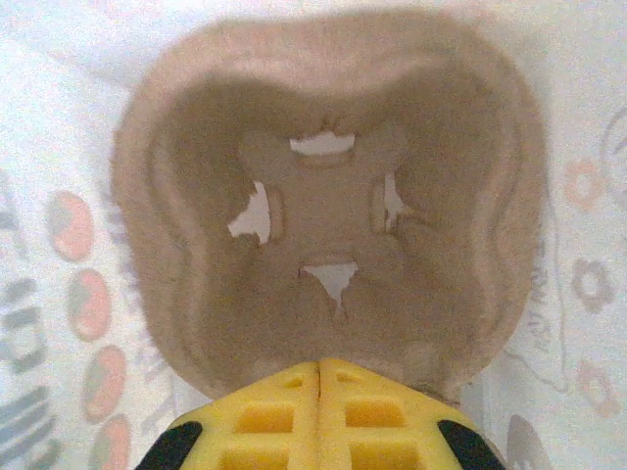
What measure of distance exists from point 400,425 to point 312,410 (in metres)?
0.016

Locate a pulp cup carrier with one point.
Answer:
(328, 196)

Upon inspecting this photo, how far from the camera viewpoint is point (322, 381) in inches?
3.10

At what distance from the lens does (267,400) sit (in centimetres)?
7.1

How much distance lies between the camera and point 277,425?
0.236ft

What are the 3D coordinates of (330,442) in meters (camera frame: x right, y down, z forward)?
(0.002, 0.031, 0.058)

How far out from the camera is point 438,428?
0.061 metres

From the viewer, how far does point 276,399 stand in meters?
0.072

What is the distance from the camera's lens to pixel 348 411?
70 millimetres

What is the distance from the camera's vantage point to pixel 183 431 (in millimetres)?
61

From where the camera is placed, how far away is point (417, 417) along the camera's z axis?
64 millimetres

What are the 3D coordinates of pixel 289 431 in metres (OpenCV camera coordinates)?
(-0.005, 0.036, 0.069)
